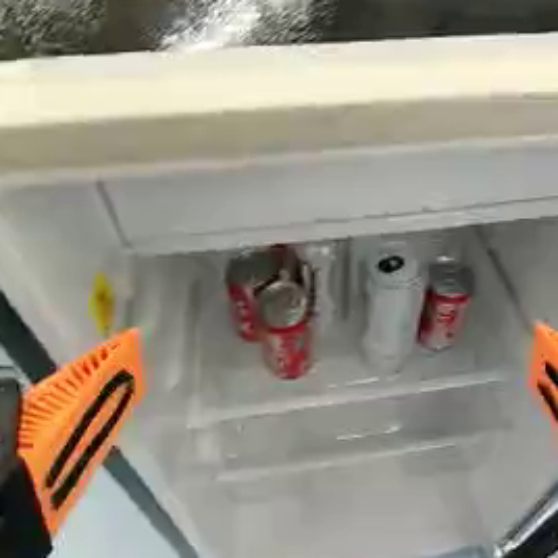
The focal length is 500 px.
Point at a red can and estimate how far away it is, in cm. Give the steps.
Pixel: (448, 275)
Edges: (439, 348), (454, 262)
Size in the image = √((454 − 439)² + (348 − 262)²) = 87 px
Actual size ≈ 9.7 cm
Depth = focal length × actual size ÷ size in the image = 500 × 9.7 ÷ 87 = 55.7 cm
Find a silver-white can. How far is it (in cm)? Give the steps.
Pixel: (392, 265)
Edges: (369, 306), (421, 309)
Size in the image = √((421 − 369)² + (309 − 306)²) = 52 px
Actual size ≈ 4.8 cm
Depth = focal length × actual size ÷ size in the image = 500 × 4.8 ÷ 52 = 46.2 cm
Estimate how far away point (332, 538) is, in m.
0.754
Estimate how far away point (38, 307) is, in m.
0.237
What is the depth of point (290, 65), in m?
0.182
